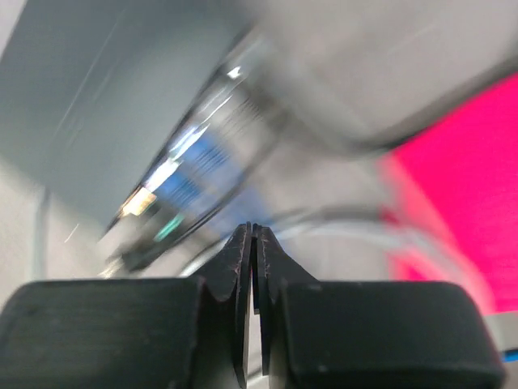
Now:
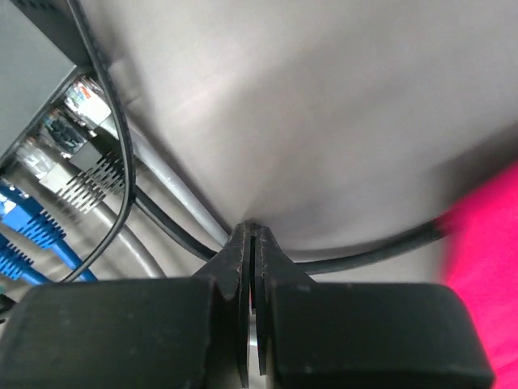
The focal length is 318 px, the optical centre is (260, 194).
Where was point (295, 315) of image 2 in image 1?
on the gripper
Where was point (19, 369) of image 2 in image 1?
on the gripper
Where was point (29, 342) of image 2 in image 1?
on the gripper
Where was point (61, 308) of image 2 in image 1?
on the gripper
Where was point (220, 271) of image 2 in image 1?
on the gripper
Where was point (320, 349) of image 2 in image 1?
on the gripper
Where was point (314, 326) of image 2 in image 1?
on the gripper
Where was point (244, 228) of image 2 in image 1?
on the gripper
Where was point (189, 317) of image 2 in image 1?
on the gripper
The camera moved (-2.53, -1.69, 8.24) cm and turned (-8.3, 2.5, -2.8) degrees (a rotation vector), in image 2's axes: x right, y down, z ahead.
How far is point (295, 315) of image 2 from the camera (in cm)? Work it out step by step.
Same point in image 1: it moves with the camera, so can't triangulate
Depth: about 3.2 cm
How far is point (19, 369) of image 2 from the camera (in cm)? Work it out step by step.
Same point in image 1: it moves with the camera, so can't triangulate
Depth: about 2.9 cm
